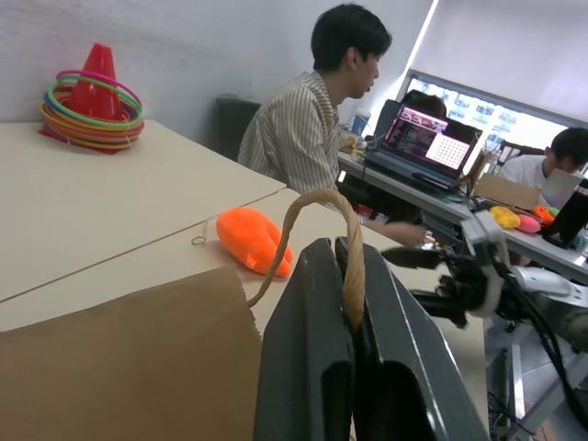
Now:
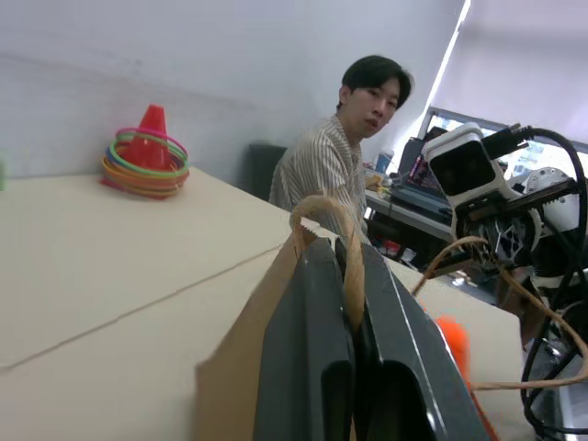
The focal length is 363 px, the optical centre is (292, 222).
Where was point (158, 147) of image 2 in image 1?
[107, 94]
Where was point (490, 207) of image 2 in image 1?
moved
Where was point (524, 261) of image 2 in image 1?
moved
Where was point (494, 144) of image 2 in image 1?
moved
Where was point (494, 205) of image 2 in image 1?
moved
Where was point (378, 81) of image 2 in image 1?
[356, 32]
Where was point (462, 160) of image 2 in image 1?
moved
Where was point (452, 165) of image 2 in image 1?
moved
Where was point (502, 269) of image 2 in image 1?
moved
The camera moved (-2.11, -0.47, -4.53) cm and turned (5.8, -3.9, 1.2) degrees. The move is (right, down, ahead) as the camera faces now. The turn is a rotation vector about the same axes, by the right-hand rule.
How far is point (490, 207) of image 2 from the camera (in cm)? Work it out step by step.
Match in image 1: it moved, so can't triangulate
Estimated depth ≈ 27.2 cm
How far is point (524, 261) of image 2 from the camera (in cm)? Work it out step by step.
Match in image 1: it moved, so can't triangulate
Estimated depth ≈ 27.2 cm
